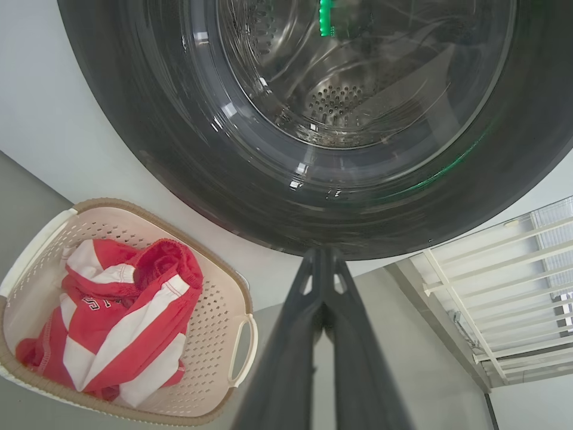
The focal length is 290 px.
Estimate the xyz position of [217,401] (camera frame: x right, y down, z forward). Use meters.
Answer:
(-0.089, 0.244, 0.393)

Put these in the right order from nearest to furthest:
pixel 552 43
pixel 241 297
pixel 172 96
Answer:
pixel 552 43 → pixel 172 96 → pixel 241 297

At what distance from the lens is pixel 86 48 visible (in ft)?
0.93

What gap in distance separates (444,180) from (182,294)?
0.33 metres

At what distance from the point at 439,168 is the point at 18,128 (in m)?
0.54

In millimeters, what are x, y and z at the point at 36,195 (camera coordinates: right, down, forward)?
(-363, -29, 454)

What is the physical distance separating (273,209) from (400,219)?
0.523 feet

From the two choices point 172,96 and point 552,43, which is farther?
point 172,96

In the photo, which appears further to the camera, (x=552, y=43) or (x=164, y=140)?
(x=164, y=140)

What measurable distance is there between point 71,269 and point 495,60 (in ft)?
1.75

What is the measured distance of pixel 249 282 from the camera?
1.766 feet

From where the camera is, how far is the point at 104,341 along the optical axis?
0.33 meters

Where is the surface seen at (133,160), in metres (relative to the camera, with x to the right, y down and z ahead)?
(-0.197, -0.071, 0.399)

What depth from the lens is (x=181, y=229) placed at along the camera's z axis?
47.0 cm

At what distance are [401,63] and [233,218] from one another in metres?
0.27

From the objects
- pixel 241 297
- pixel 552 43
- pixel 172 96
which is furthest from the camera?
pixel 241 297

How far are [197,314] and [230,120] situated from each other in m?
0.34

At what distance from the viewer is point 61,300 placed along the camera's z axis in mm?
374

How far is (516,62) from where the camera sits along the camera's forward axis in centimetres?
22.8

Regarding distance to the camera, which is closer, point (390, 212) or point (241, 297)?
point (390, 212)

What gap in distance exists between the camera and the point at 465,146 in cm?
28.9

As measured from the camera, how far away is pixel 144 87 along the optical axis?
0.30 m

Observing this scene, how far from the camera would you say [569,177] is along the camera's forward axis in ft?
1.00
